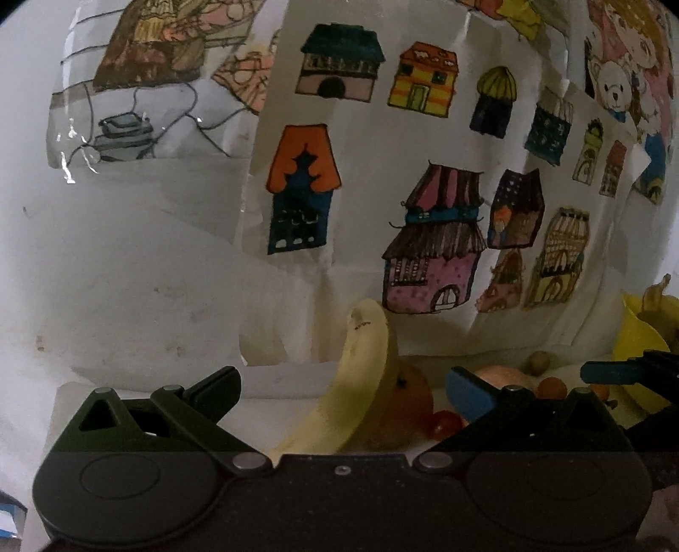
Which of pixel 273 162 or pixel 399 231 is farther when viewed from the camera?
pixel 399 231

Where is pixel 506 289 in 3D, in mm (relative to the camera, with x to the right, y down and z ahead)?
(136, -1, 240)

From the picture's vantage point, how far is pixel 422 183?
7.54 inches

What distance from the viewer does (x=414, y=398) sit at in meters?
0.203

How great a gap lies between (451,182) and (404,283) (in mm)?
78

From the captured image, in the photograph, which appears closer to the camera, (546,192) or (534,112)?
(534,112)

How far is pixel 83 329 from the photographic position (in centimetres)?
18.8

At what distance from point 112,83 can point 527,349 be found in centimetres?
42.0

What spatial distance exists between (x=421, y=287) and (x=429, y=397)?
0.080 metres

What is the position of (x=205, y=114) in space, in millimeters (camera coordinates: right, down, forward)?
(-77, -99, 147)

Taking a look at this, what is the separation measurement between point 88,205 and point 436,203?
231 millimetres

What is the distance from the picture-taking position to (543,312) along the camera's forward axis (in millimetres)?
271

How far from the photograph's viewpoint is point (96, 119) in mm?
127

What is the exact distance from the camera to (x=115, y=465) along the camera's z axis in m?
0.045

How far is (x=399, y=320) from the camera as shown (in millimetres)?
236

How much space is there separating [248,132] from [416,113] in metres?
0.100

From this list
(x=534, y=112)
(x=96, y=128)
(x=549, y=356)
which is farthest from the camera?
(x=549, y=356)

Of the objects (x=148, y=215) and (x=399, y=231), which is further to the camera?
(x=399, y=231)

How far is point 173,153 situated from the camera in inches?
6.05

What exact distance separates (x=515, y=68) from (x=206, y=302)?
0.269 metres

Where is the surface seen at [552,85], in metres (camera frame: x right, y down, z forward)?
(0.162, -0.157, 0.166)

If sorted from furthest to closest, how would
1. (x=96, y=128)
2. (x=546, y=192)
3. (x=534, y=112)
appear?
(x=546, y=192)
(x=534, y=112)
(x=96, y=128)

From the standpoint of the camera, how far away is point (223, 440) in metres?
0.067
